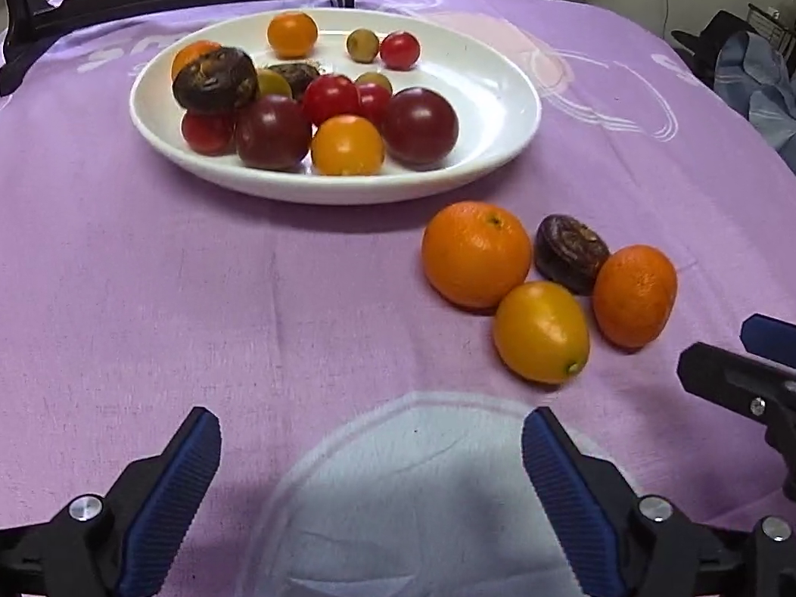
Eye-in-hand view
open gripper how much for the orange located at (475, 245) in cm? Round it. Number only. 4
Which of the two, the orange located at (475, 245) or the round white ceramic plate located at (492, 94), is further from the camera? round white ceramic plate
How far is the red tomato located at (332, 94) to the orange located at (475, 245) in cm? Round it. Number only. 11
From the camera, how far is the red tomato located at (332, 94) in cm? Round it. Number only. 22
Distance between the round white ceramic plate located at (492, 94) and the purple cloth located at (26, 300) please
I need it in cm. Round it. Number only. 31
